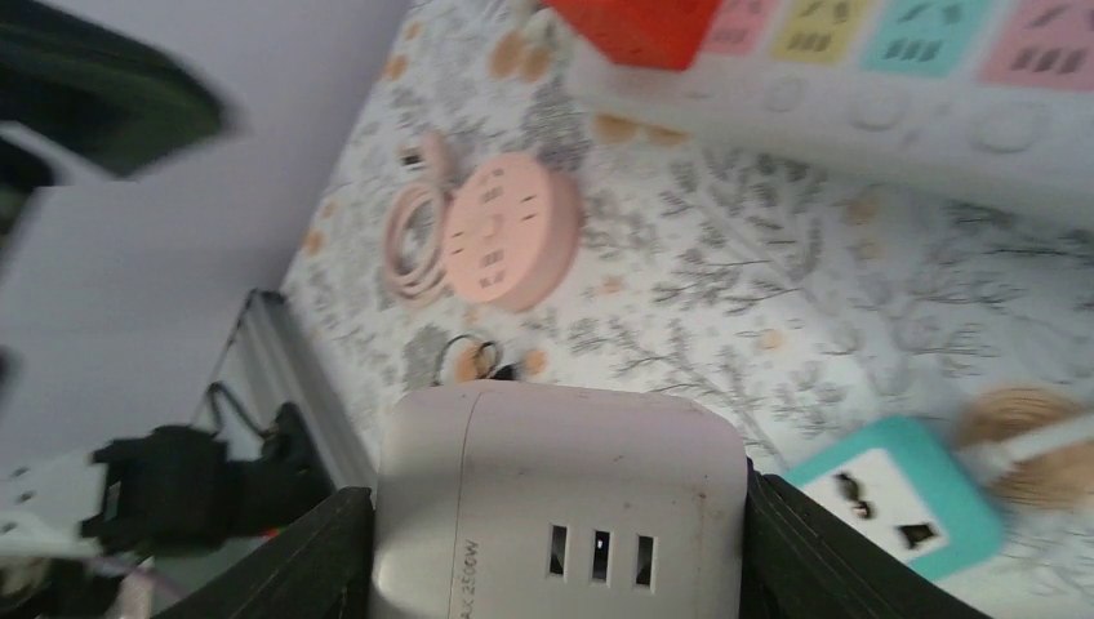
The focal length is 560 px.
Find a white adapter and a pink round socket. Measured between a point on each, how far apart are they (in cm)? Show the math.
White adapter: pixel (560, 490), depth ≈ 8.2 cm
Pink round socket: pixel (514, 213), depth ≈ 34.4 cm
Offset in the image plane ≈ 9.2 cm
Depth offset = 34.4 − 8.2 = 26.2 cm
Straight-line distance = √(offset in the image plane² + depth offset²) = √(9.2² + 26.2²) = 27.8 cm
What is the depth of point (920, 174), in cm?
19.8
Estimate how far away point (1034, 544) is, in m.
0.179
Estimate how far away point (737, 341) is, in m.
0.261
